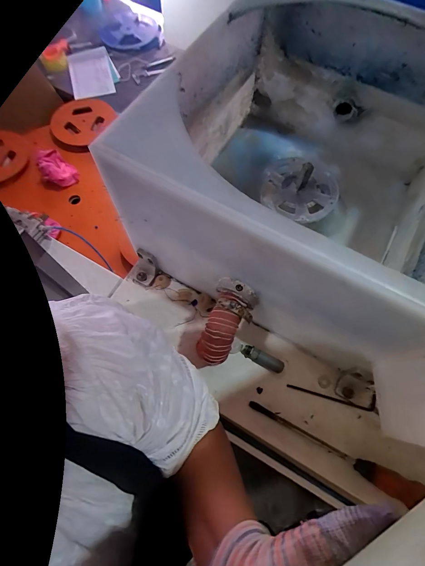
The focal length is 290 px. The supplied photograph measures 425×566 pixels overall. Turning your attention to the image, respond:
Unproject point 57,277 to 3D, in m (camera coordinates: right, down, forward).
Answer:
(-0.161, -0.006, 0.307)

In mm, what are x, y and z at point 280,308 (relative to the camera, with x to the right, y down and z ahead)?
(97, 36, 420)

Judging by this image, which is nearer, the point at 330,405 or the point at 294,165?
the point at 330,405

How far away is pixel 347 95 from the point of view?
0.557 metres

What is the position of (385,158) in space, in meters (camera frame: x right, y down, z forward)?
(0.348, -0.249, 0.592)

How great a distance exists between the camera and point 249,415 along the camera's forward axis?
0.466m

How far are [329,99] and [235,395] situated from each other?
0.596 meters

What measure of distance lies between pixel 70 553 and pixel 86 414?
0.105m

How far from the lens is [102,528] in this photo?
23.3 cm

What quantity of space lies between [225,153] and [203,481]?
1.947ft

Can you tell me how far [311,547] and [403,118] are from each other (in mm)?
647

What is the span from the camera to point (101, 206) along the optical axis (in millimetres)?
1144

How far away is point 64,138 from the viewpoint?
131.2 cm

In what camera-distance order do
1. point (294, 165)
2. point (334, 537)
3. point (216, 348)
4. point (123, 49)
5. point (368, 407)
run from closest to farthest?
point (334, 537) < point (216, 348) < point (368, 407) < point (294, 165) < point (123, 49)

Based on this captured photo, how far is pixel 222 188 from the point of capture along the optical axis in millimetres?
302

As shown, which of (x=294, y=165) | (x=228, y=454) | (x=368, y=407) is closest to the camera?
(x=228, y=454)

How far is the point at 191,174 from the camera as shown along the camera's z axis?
1.055 ft

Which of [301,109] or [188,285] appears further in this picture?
[301,109]

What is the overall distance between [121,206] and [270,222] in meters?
0.214

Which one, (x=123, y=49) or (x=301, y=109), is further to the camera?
(x=123, y=49)

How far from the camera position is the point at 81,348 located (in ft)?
0.674

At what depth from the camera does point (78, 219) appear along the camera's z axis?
1.179 m

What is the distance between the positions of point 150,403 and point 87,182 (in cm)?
118.4
